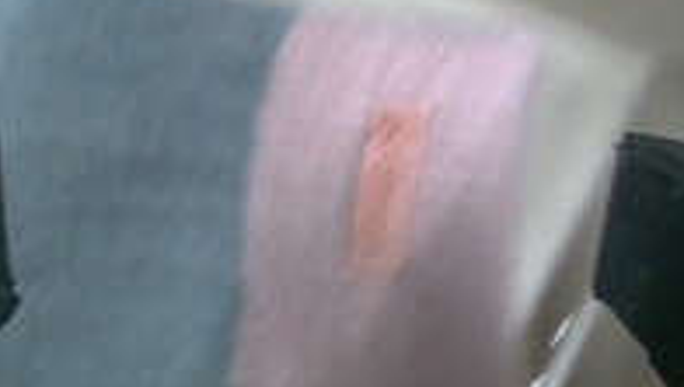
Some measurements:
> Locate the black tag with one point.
I can't tell, because I don't see any black tag.
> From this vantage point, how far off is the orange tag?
That's 7.0 inches.
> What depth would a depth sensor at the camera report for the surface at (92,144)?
7.2 inches, roughly.
